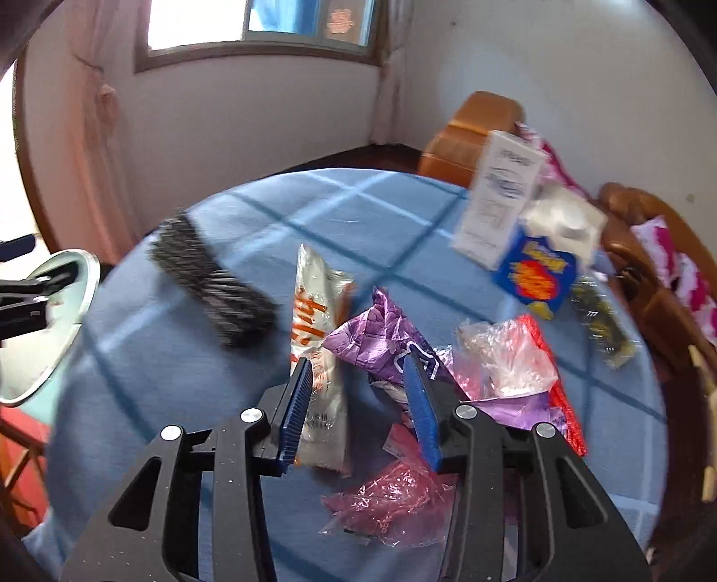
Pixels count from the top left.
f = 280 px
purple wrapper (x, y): [381, 331]
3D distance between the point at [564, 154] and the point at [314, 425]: 100 inches.
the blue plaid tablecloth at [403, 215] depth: 12 inches.
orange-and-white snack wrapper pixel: [314, 314]
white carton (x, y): [498, 197]
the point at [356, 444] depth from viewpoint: 5 inches.
